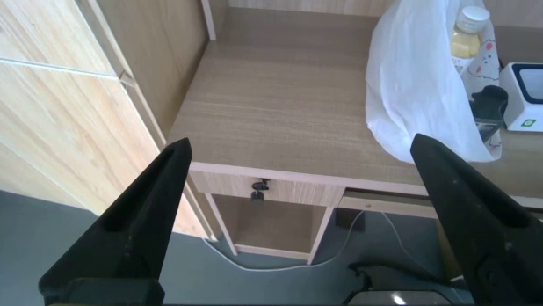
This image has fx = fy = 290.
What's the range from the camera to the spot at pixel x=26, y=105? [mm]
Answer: 536 mm
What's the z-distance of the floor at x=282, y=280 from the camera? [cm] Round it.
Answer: 101 cm
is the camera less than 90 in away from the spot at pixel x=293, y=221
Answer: yes
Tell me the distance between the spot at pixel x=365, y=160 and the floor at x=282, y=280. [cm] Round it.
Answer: 72 cm
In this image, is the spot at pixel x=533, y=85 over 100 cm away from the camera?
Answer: no
